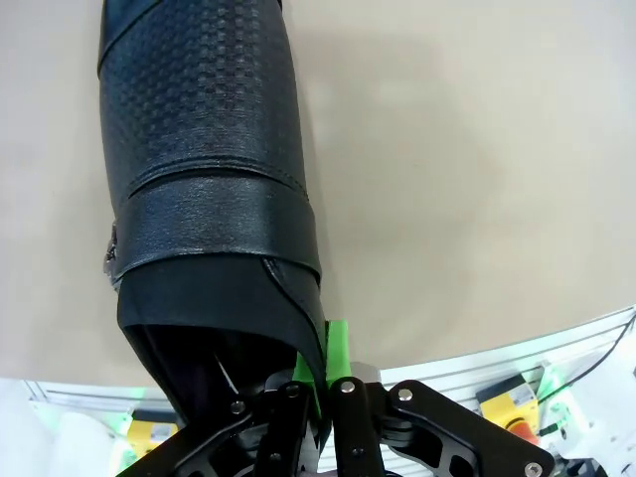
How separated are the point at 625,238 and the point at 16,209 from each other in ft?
1.372

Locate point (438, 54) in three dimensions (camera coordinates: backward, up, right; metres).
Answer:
(-0.150, 0.091, 0.057)

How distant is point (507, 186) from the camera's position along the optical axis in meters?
0.178

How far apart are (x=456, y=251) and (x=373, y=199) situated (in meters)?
0.059

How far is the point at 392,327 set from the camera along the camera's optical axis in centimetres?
21.4

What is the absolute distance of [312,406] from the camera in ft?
0.341

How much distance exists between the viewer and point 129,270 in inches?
3.61

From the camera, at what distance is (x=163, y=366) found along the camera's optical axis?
110mm

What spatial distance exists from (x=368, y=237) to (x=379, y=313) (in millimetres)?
50

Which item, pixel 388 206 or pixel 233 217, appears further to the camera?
pixel 388 206

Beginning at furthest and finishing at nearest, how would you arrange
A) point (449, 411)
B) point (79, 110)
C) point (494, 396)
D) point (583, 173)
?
1. point (494, 396)
2. point (583, 173)
3. point (79, 110)
4. point (449, 411)

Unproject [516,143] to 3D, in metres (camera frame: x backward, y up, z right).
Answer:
(-0.168, 0.054, 0.106)

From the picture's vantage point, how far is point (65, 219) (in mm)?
177

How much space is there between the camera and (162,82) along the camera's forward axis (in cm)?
11.0

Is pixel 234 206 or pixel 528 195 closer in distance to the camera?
pixel 234 206

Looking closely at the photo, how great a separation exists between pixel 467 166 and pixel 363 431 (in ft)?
0.463

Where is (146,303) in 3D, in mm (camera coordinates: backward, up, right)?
(-88, -16, -46)

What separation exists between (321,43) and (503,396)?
1.519 feet

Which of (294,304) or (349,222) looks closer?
(294,304)

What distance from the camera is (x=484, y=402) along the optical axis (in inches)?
16.38

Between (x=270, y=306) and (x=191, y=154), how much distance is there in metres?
0.050

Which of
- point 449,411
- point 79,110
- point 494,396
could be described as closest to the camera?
point 449,411

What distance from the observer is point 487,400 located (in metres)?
0.416
